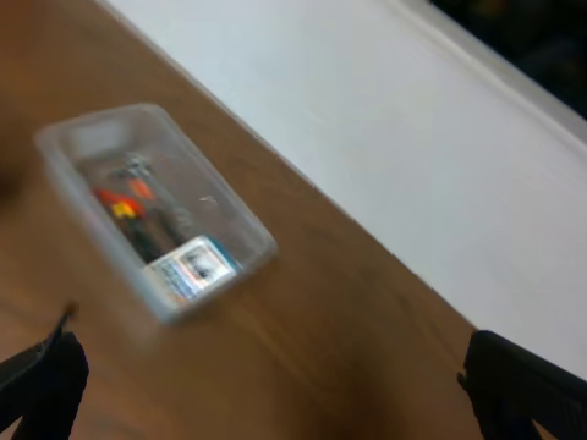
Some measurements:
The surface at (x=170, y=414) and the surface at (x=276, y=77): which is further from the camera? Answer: The surface at (x=276, y=77) is deeper.
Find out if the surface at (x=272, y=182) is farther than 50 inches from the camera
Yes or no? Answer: no
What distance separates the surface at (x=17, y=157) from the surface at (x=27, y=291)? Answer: Around 9.0 inches.
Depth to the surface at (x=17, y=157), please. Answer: That's 22.9 inches.
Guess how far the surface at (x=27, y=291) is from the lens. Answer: Around 19.1 inches.
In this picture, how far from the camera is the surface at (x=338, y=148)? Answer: Its depth is about 29.7 inches.
